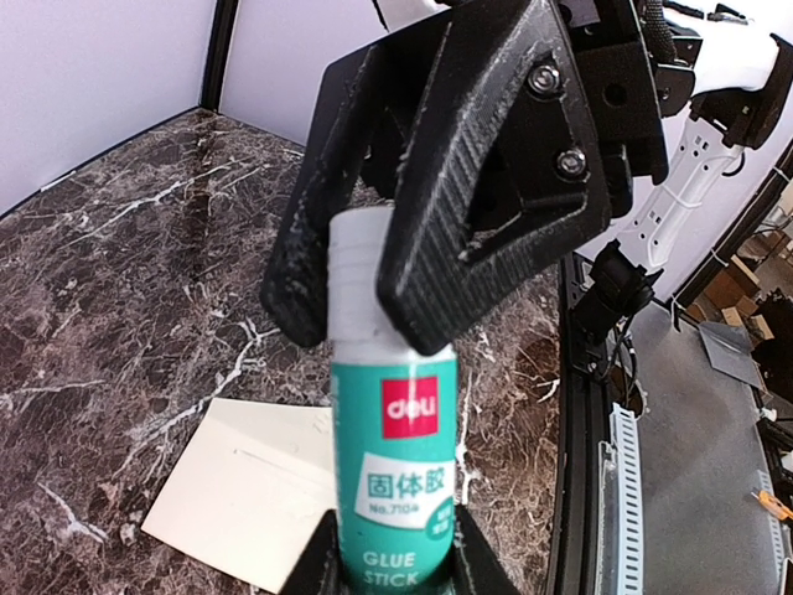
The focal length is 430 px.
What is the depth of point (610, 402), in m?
0.486
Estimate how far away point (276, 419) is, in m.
0.339
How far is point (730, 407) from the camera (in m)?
0.575
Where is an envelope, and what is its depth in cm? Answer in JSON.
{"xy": [240, 505], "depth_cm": 27.9}
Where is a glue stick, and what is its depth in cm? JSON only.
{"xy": [394, 396], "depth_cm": 6.6}
